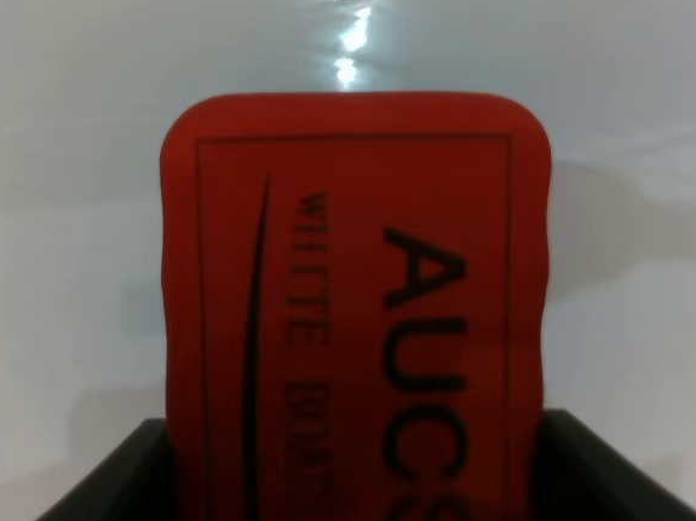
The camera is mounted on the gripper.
distance camera the spot at column 131, row 106
Answer in cm. Number only.

13.8

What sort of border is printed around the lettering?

A thin dark line with square corners frames the lettering.

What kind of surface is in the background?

A shiny, whitish-grey surface

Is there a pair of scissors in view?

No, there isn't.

Say which is nearer to the lens: the spot at column 538, row 91 or the eraser near column 358, row 302.

eraser near column 358, row 302

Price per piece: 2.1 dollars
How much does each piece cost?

2.1 dollars

I'm trying to tell which is farther from the camera, the spot at column 620, row 363 or the spot at column 429, row 202.

spot at column 620, row 363

